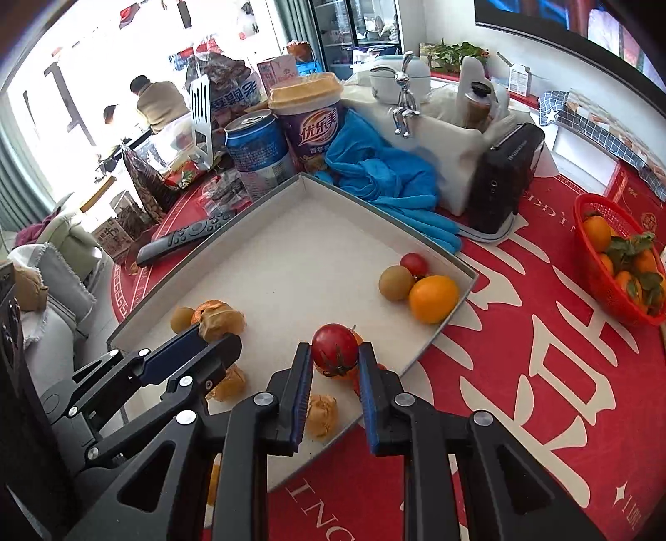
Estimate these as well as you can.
For pixel (x=156, y=409) and pixel (x=149, y=333), which is farther from the camera?
Answer:
Pixel (x=149, y=333) is the farther one.
How distant is pixel (x=367, y=361) from pixel (x=516, y=102)?
Answer:
~15.4in
Say whether pixel (x=426, y=86) sits closer to the lens than pixel (x=516, y=102) does. (yes/no)
Answer:
yes
Taking depth into account, what's the distance between pixel (x=156, y=409) and pixel (x=548, y=195)?
Answer:
17.3in
Say the depth of pixel (x=367, y=361).
Answer:
Looks like 4.0in.
How far into the scene is pixel (x=150, y=159), counting from the camera?
Answer:
I'd estimate 14.2in.
What's the 3D distance pixel (x=426, y=86) to pixel (x=149, y=333)?
Answer:
The distance is about 14.8in.
How far does pixel (x=548, y=195) lie from the point of view of this shot?
Answer:
Depth: 9.7in.
